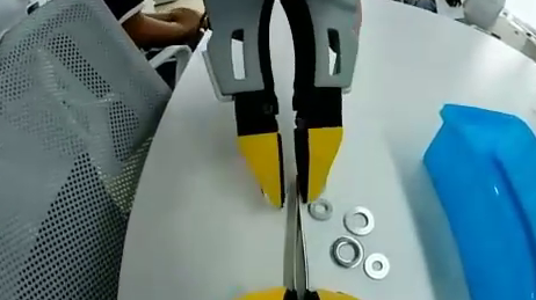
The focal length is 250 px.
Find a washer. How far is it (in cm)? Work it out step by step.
Position in the image: (349, 220)
Opposite edges: (352, 208), (365, 234)
Size in pixels = sqrt((365 - 352)**2 + (234 - 208)**2) = 29 px
Physical size ~ 1.8 cm
Distance = focal length * physical size / size in pixels = 250 * 1.8 / 29 = 15.5 cm
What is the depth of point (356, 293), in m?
0.124
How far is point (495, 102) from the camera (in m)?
0.269
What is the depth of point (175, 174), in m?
0.157
